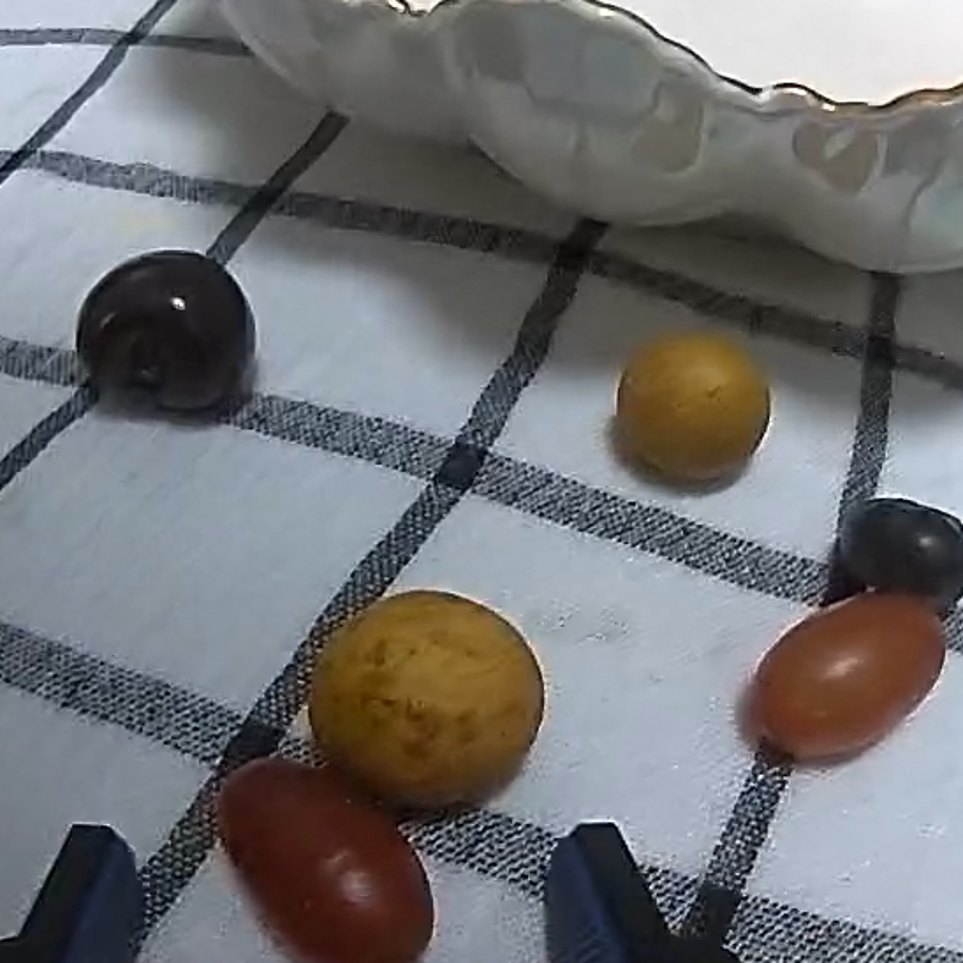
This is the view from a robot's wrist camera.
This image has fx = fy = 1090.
Query: To drag the dark red oval fruit located at (330, 874) away from the centre of the photo, which way should it be pulled, left or right?
Result: Left.
Query: If this photo were flipped left-to-right, would the smaller yellow fruit located at (692, 398) appear to the left or right of the dark red oval fruit located at (330, 874)?
Result: Left.
Query: If y increases upward from the bottom of the image, is the y of the yellow round fruit located at (428, 692) minus the y of the dark red oval fruit located at (330, 874) negative or positive?
Result: Positive.
Query: In 'from the camera, the smaller yellow fruit located at (692, 398) is on the ___ of the yellow round fruit located at (428, 692)', which option is incorrect, right or left?
Result: Left.
